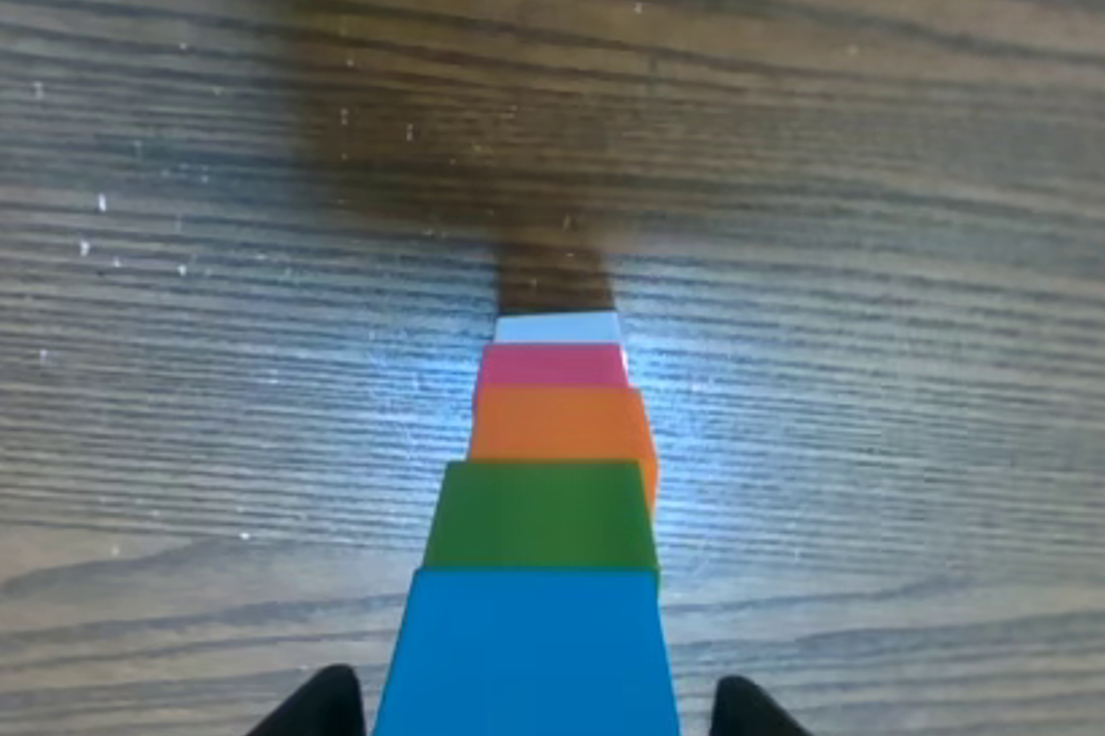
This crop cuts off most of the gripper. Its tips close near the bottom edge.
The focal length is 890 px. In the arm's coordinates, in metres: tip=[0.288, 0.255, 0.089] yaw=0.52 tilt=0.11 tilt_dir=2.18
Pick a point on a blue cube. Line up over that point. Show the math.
Blue cube: at (526, 731)
Going straight down, the gripper lands at: (534, 717)
Gap right in the picture ≈ 0.000 m
Gap up in the picture ≈ 0.015 m
Picture right, in the arm's axes = (cos(yaw), sin(yaw)) = (cos(0.52), sin(0.52)) = (0.868, 0.497)
Picture up, in the arm's axes = (-sin(yaw), cos(yaw)) = (-0.497, 0.868)
Move = gap right × picture right + gap up × picture up = 0.000 × (0.868, 0.497) + 0.015 × (-0.497, 0.868) = (-0.007, 0.013) m
New position = tip + move = (0.288, 0.255) + (-0.007, 0.013) = (0.281, 0.268) m
Length of the move = √((-0.007)² + 0.013²) = 0.015 m
Lined up before moving (within 0.02 m)? 0.015 < 0.02, so yes
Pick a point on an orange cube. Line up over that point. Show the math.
Orange cube: at (540, 421)
Going straight down, the gripper lands at: (534, 717)
Gap right in the picture ≈ 0.000 m
Gap up in the picture ≈ 0.023 m
Picture right, in the arm's axes = (cos(yaw), sin(yaw)) = (cos(0.52), sin(0.52)) = (0.868, 0.497)
Picture up, in the arm's axes = (-sin(yaw), cos(yaw)) = (-0.497, 0.868)
Move = gap right × picture right + gap up × picture up = 0.000 × (0.868, 0.497) + 0.023 × (-0.497, 0.868) = (-0.011, 0.020) m
New position = tip + move = (0.288, 0.255) + (-0.011, 0.020) = (0.277, 0.275) m
Length of the move = √((-0.011)² + 0.020²) = 0.023 m
Lined up before moving (within 0.02 m)? 0.023 ≥ 0.02, so no
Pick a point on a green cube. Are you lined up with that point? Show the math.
Green cube: at (526, 516)
Going straight down, the gripper lands at: (534, 717)
Gap right in the picture ≈ -0.001 m
Gap up in the picture ≈ 0.020 m
Picture right, in the arm's axes = (cos(yaw), sin(yaw)) = (cos(0.52), sin(0.52)) = (0.868, 0.497)
Picture up, in the arm's axes = (-sin(yaw), cos(yaw)) = (-0.497, 0.868)
Move = gap right × picture right + gap up × picture up = -0.001 × (0.868, 0.497) + 0.020 × (-0.497, 0.868) = (-0.011, 0.017) m
New position = tip + move = (0.288, 0.255) + (-0.011, 0.017) = (0.277, 0.272) m
Length of the move = √((-0.011)² + 0.017²) = 0.02025 m
Lined up (within 0.02 m)? 0.02025 ≥ 0.02, so no
